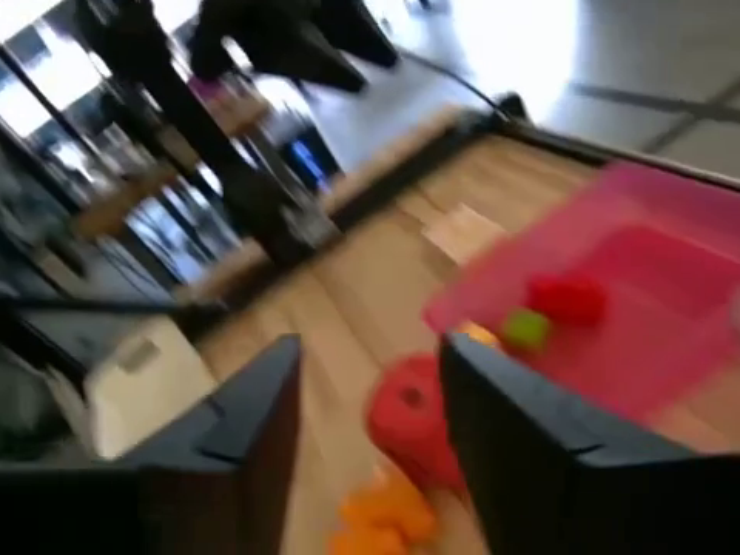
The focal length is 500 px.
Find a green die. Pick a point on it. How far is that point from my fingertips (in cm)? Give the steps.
Where the fingertips would meet: pixel (382, 362), depth ~ 10.9 cm
Green die: pixel (528, 324), depth ~ 46.3 cm
Ahead = object depth - fingertip depth = 46.3 - 10.9 = 35.4 cm
Right of the fingertips ~ 16.9 cm
Down from the fingertips ~ 2.6 cm
Distance = sqrt(ahead**2 + right**2 + down**2) = sqrt(35.4**2 + 16.9**2 + 2.6**2) = 39.3 cm
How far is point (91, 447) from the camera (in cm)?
65.0
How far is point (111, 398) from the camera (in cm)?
67.6
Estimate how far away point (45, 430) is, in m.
0.79
